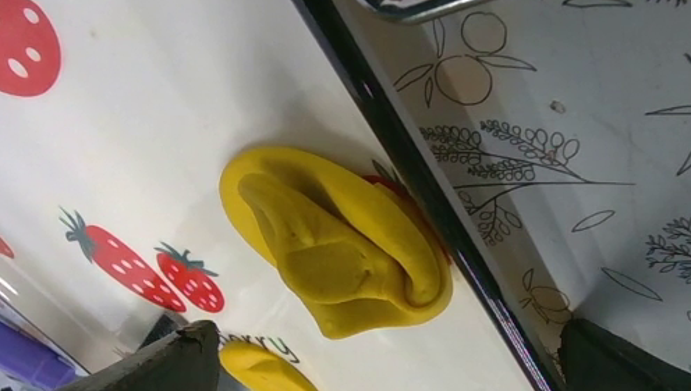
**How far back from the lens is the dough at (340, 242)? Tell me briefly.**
Depth: 135mm.

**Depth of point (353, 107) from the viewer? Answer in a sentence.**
That's 127mm.

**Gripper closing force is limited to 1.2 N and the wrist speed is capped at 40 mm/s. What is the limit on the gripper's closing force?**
1.2 N

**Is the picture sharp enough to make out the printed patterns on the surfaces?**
Yes, the printed patterns are clear enough to make out, though the image is slightly soft.

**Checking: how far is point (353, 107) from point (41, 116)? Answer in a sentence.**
I'd say 130mm.

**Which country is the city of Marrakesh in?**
Marrakesh is in Morocco.

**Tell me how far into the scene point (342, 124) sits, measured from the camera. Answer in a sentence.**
It's 133mm away.

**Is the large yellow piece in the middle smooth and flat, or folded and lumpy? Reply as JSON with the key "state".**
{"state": "folded and lumpy"}

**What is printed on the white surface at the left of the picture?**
Red strawberries

